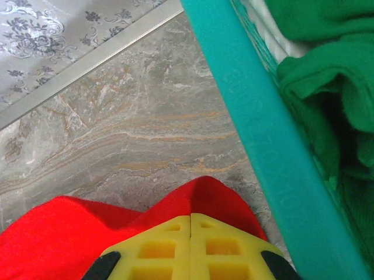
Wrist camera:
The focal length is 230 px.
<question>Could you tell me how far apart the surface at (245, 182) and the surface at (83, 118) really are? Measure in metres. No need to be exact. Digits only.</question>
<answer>0.17</answer>
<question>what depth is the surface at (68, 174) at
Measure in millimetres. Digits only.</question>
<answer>226</answer>
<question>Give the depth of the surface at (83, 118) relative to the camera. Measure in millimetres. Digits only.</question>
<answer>227</answer>
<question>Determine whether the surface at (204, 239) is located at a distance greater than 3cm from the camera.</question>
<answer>yes</answer>
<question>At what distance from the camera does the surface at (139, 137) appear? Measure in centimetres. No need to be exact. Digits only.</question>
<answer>20</answer>
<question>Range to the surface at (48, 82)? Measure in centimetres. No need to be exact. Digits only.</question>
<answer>27</answer>
